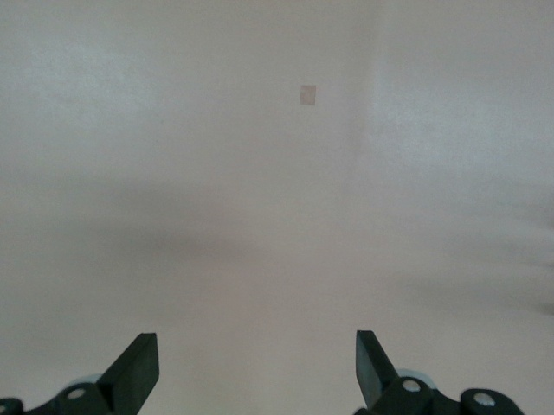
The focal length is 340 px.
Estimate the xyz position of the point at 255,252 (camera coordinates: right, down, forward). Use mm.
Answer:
(-40, 69, 567)

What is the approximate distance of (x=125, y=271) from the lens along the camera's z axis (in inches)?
22.77

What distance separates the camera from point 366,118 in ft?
1.729

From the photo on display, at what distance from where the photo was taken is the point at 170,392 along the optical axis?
24.21 inches

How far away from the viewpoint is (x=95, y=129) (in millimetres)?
539

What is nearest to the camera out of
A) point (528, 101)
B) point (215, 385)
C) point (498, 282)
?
point (528, 101)

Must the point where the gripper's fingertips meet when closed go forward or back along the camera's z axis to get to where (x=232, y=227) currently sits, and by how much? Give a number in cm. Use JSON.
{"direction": "forward", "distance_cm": 39.7}

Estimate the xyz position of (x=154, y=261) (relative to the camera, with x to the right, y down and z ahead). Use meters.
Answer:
(-0.215, 0.086, 0.574)

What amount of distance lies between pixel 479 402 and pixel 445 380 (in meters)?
0.614

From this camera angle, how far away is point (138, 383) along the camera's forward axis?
13.0 cm

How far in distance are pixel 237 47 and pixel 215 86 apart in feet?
0.221

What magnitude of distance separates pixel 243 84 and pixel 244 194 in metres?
0.173

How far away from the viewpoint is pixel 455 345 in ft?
1.924

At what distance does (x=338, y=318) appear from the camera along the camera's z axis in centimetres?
58.4

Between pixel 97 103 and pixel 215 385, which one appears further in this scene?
pixel 215 385

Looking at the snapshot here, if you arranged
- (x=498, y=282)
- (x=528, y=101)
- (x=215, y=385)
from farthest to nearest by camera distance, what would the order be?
1. (x=215, y=385)
2. (x=498, y=282)
3. (x=528, y=101)

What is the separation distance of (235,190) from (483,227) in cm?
41.4

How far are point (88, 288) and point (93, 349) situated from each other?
0.118m

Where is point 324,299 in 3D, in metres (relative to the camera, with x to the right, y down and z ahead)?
(0.077, 0.152, 0.578)

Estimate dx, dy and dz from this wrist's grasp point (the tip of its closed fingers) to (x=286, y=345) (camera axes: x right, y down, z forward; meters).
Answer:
(0.022, 0.176, 0.430)

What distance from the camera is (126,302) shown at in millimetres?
588

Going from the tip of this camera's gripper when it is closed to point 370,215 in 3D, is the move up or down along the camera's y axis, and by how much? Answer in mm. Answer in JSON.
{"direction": "up", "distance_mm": 55}

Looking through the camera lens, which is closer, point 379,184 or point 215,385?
point 379,184

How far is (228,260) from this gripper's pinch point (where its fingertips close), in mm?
415

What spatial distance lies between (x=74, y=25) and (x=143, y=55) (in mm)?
113

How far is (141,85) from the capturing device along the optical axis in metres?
0.526

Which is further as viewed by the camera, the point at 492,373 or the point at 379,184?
the point at 492,373
